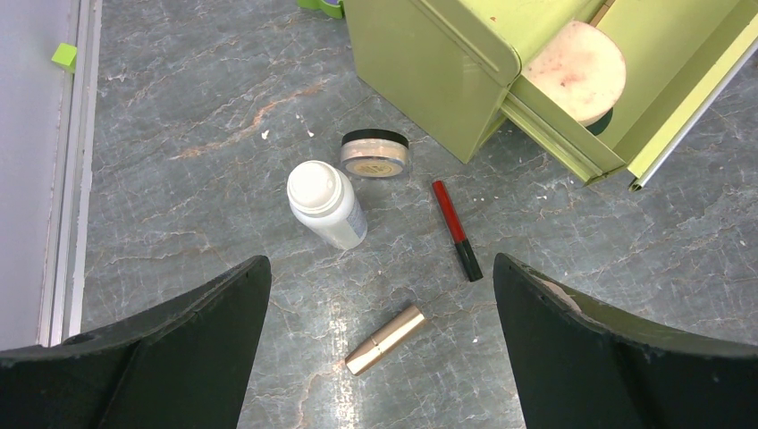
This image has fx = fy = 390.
the red-black pencil left or right of hand:
right
fingertip plane to the white bottle (meters):
0.074
forward distance from the jaw tips along the approach axis to the red-black pencil (meters):
0.137
fingertip-to-rose-gold tube lateral offset (meters; positive means right):
0.004
the rose-gold tube along-axis offset from the gripper tips (meters):
0.050
the round tan compact jar offset left or right of the gripper (meters; positive means right):
-0.005
